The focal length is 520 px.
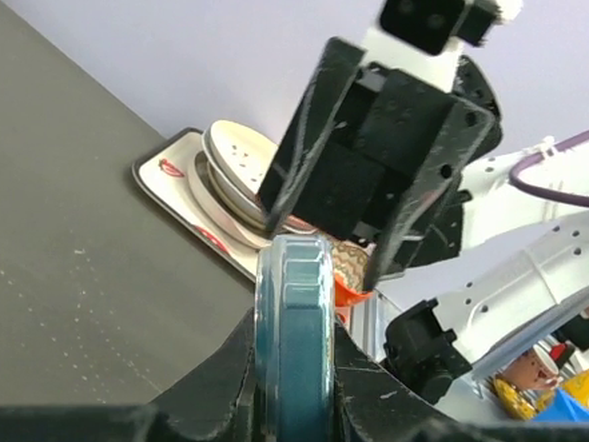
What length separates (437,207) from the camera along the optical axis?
28.5cm

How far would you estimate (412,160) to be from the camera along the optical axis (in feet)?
0.978

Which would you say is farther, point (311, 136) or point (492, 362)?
point (492, 362)

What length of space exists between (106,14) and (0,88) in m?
0.267

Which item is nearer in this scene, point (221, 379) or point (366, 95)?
point (221, 379)

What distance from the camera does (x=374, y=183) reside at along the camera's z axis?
0.301 metres

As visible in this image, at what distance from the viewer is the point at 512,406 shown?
0.918m

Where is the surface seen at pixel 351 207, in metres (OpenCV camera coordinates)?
(0.033, -0.007, 0.304)

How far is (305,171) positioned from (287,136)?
4.5cm

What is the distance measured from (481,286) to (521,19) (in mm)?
412

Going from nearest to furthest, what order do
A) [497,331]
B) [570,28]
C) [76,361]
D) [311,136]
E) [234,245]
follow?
1. [311,136]
2. [76,361]
3. [497,331]
4. [234,245]
5. [570,28]

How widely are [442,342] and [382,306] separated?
35.7 centimetres

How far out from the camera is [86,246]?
0.496 metres

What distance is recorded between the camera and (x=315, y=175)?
30.4 cm

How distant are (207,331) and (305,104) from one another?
1.052ft

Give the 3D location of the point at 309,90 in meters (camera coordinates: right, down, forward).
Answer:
(0.008, -0.068, 0.279)

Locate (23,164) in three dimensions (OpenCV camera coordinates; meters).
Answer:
(-0.270, -0.056, 0.518)

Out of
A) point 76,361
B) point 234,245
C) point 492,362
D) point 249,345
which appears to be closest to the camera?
point 249,345

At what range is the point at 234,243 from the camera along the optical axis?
0.677m

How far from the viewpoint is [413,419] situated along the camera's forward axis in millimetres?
71

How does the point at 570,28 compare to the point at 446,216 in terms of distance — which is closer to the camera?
the point at 446,216

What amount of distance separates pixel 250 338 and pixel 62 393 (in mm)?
317

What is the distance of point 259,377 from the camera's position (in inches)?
3.67
